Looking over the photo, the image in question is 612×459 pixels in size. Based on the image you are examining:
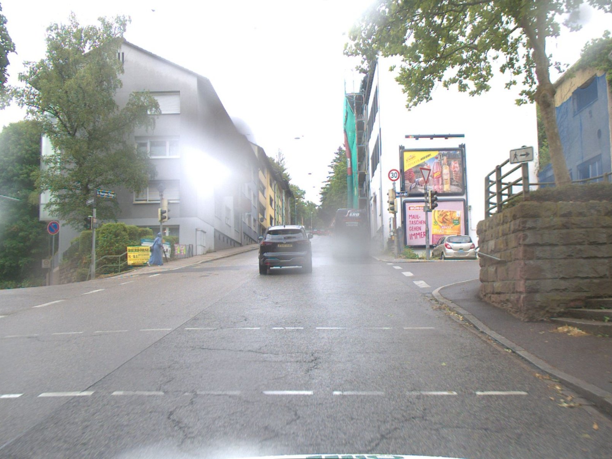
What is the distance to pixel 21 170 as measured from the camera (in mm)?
59730

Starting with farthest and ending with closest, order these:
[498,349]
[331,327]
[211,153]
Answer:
[211,153]
[331,327]
[498,349]

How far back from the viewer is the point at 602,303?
9.53 metres

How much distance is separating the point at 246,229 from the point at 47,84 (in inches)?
1250

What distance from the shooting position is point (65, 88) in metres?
33.0

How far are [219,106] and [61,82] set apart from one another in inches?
465

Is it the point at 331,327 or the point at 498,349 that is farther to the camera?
the point at 331,327

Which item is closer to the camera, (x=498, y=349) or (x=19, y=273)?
(x=498, y=349)

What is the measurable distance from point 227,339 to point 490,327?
13.4 ft

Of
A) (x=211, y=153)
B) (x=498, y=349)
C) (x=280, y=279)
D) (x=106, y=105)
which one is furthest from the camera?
(x=211, y=153)

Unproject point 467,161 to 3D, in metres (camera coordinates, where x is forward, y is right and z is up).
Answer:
(38.33, 10.11, 4.08)

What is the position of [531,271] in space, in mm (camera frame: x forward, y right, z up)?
(9974, 3684, -659)

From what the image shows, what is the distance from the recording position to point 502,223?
37.2 ft

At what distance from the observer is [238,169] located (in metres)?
56.1

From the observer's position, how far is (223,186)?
46029 mm

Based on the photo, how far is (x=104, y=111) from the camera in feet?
119

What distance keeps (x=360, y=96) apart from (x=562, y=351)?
43.9m

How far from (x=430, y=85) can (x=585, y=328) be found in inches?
340

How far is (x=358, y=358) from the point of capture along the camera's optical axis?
7.52m

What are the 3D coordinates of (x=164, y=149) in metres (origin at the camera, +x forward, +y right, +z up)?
(40.70, -9.25, 4.99)

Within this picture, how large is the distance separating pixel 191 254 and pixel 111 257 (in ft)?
33.7

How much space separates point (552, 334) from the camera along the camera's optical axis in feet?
28.2

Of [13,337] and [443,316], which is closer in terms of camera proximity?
[13,337]
